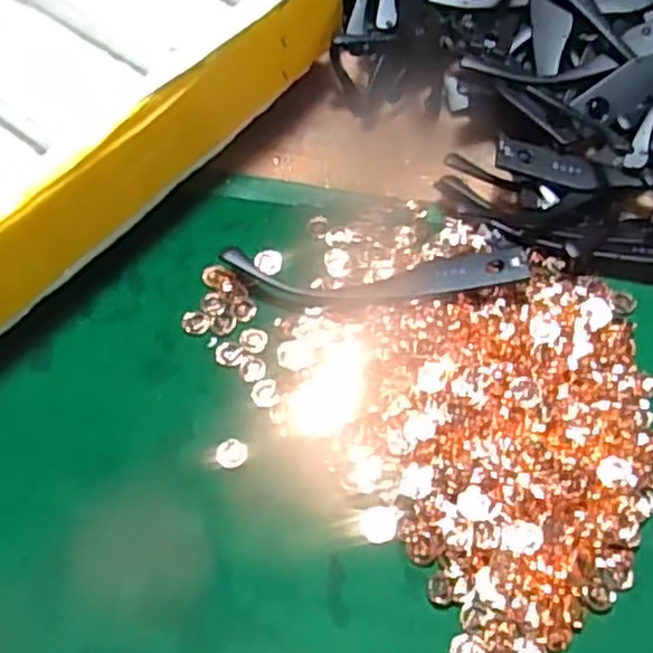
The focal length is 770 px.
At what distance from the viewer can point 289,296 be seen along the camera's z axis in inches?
14.18

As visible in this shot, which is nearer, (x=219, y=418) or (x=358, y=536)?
(x=358, y=536)

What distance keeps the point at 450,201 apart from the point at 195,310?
0.14 meters

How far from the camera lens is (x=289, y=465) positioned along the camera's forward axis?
31.8 centimetres

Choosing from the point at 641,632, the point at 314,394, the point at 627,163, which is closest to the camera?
the point at 641,632

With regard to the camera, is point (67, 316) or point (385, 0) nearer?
point (67, 316)

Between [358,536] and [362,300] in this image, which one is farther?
[362,300]

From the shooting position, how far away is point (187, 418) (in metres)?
0.33

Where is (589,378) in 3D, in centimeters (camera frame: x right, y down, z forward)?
(11.1, 2.2, 32.6)

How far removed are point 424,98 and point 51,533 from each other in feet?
0.94

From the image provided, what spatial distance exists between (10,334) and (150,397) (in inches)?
2.71

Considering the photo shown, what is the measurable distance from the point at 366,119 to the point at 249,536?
238 mm

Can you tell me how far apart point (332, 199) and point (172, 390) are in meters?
0.13

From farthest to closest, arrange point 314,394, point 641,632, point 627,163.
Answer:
point 627,163
point 314,394
point 641,632

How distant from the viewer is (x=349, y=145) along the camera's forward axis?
418mm

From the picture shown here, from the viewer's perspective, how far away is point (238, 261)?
36.0cm

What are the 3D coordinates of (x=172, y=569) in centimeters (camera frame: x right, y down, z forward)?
(-6.0, 9.5, 30.2)

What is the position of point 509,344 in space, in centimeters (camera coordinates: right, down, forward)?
(7.9, 0.8, 33.3)

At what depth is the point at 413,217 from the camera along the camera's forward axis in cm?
38.0

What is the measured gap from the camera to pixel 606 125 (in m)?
0.38

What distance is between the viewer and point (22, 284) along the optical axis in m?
0.33

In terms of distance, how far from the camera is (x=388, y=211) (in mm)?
385

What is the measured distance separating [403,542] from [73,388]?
0.514 ft
